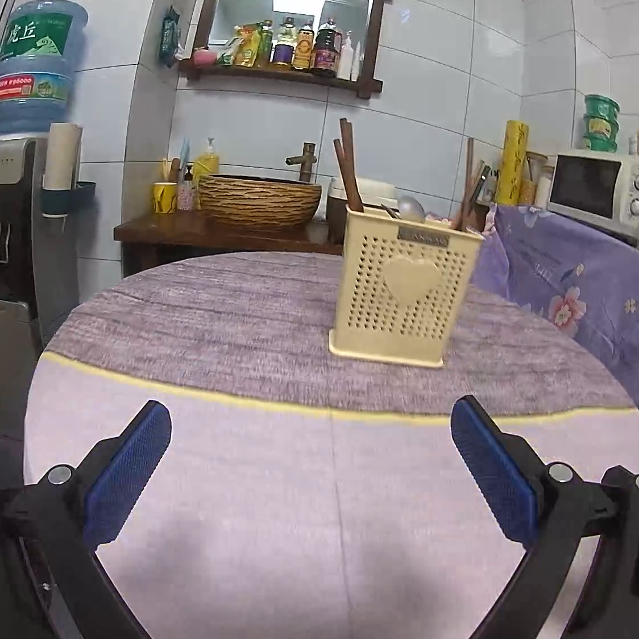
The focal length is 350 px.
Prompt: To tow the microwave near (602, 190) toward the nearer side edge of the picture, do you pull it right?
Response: yes

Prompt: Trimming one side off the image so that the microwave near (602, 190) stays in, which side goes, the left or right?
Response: left

